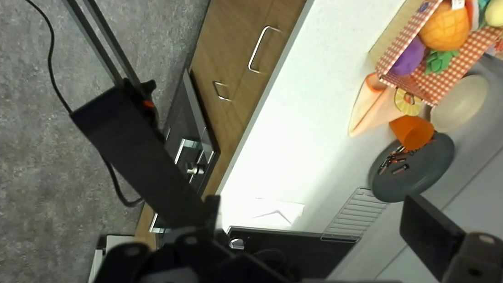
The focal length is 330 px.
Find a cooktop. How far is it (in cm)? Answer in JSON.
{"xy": [289, 248], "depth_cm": 101.4}
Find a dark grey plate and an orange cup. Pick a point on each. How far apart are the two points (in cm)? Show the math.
Dark grey plate: pixel (437, 166), depth ≈ 88.0 cm
Orange cup: pixel (412, 133), depth ≈ 75.2 cm
Gap across the image ≈ 15.0 cm
Depth gap = 88.0 - 75.2 = 12.8 cm
Straight-line distance = √(gap across the image² + depth gap²) = √(15.0² + 12.8²) = 19.7 cm
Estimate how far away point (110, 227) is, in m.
1.976
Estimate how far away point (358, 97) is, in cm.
73.0
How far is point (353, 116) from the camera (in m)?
0.757
